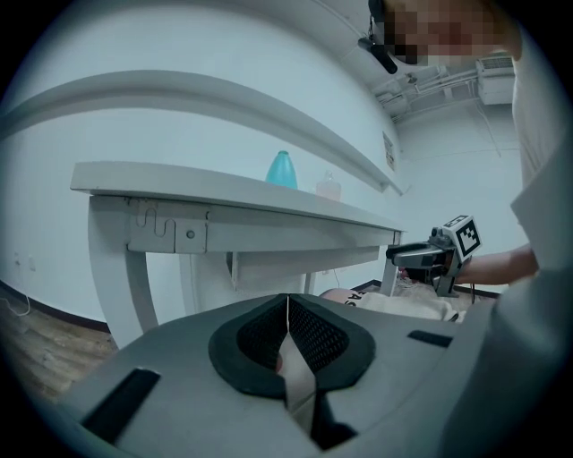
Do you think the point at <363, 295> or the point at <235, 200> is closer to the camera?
The point at <235, 200>.
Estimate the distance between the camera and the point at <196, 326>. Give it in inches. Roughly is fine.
About 2 inches.
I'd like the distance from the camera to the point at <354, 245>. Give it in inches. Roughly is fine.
About 11 inches.
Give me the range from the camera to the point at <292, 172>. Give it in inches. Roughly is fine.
About 11 inches.
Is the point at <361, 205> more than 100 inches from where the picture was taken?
No.
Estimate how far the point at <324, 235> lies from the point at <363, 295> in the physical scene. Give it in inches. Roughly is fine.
About 6 inches.
